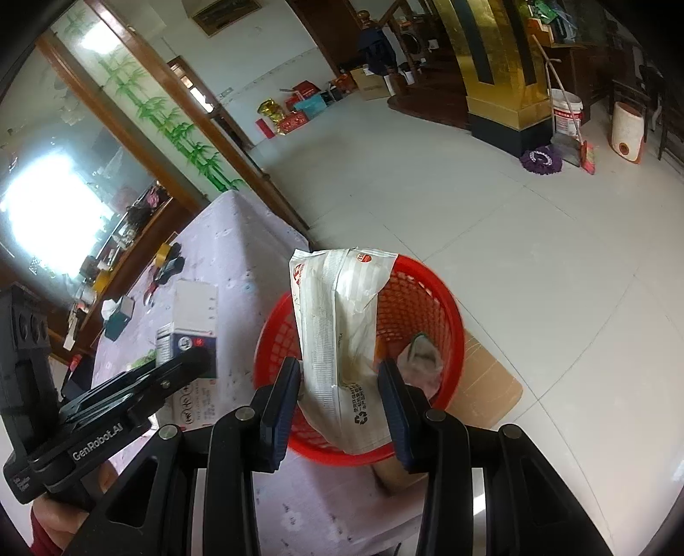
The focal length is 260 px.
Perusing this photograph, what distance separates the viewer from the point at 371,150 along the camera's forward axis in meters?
1.957

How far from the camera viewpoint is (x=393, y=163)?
172.0 centimetres

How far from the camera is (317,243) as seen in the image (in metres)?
1.612

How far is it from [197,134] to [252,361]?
3.321 ft

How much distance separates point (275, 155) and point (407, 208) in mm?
2334

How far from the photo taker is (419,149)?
5.487 ft

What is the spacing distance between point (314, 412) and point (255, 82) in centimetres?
459.1

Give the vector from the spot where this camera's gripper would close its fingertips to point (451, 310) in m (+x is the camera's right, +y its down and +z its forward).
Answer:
(0.092, -0.025, 0.071)

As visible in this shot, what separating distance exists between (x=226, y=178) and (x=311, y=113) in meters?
3.162

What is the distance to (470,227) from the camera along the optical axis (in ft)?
3.801

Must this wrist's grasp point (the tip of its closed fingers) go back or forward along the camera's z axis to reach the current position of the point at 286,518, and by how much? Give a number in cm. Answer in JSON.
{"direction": "forward", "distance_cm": 4.9}

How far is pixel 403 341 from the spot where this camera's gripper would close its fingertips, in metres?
0.277

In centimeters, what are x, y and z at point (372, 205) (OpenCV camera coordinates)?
(21.8, -56.7, 156.9)

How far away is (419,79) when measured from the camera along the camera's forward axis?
1.937 meters

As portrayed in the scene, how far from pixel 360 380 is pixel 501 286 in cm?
108.3

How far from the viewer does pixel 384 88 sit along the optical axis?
241.2 centimetres

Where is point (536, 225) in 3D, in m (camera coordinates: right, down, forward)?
(0.972, -0.344, 0.977)

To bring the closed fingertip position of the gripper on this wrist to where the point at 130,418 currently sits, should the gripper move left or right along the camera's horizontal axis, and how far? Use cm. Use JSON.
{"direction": "left", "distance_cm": 8.9}

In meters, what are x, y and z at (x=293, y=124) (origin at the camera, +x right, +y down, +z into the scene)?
(-0.644, -2.543, 3.262)

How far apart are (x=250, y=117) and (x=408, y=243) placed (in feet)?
12.216

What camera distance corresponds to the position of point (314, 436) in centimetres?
22.4

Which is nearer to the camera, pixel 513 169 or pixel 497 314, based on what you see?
pixel 497 314

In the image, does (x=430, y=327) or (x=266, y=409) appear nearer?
(x=266, y=409)

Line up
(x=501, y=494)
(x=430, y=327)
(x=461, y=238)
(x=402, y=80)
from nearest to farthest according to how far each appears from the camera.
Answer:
(x=501, y=494) < (x=430, y=327) < (x=461, y=238) < (x=402, y=80)

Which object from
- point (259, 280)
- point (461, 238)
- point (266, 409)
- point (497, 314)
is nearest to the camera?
point (266, 409)

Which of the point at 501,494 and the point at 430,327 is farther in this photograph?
the point at 430,327

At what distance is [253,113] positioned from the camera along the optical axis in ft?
10.837
